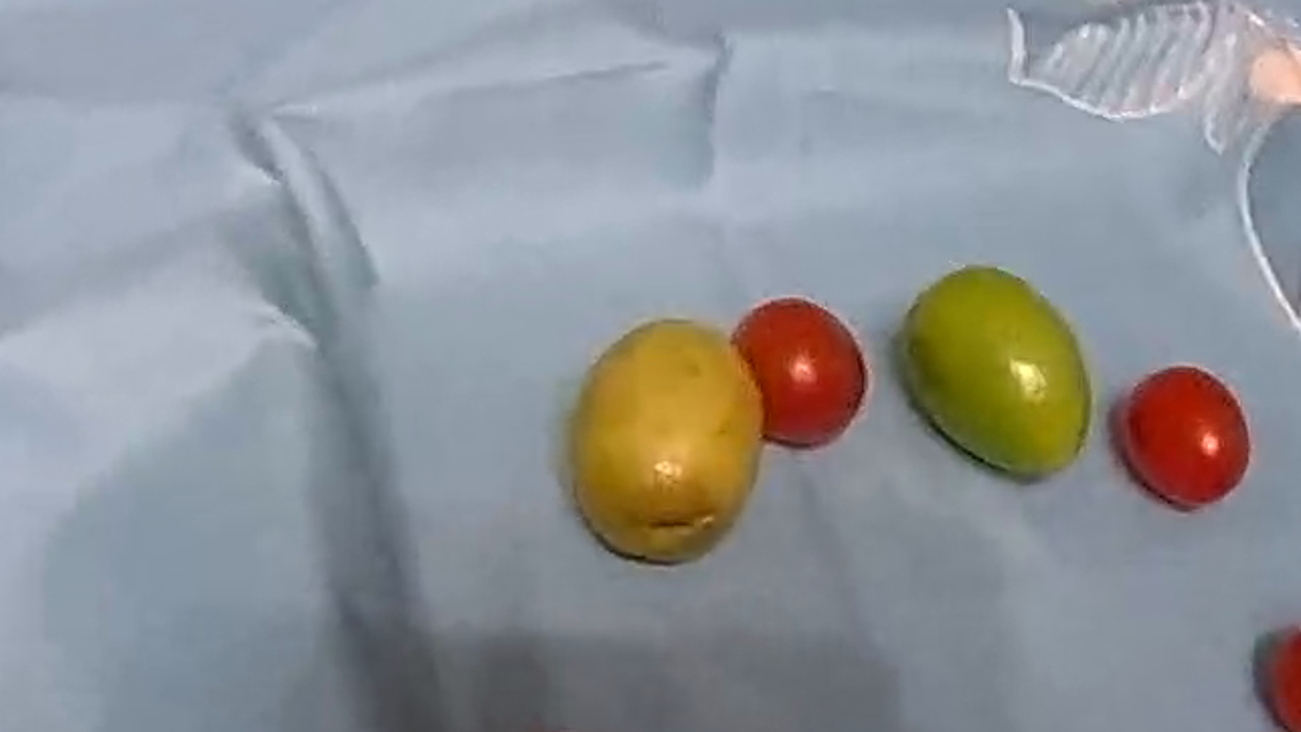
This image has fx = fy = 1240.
To grab the small yellow fruit at (662, 437) from the side while staying clear of the dark red tomato at (1180, 427), approach from its right or left side, camera's view?
=> left
Sliding the dark red tomato at (1180, 427) toward the small yellow fruit at (662, 437)? Push it left or right, as the camera sees it?
=> left
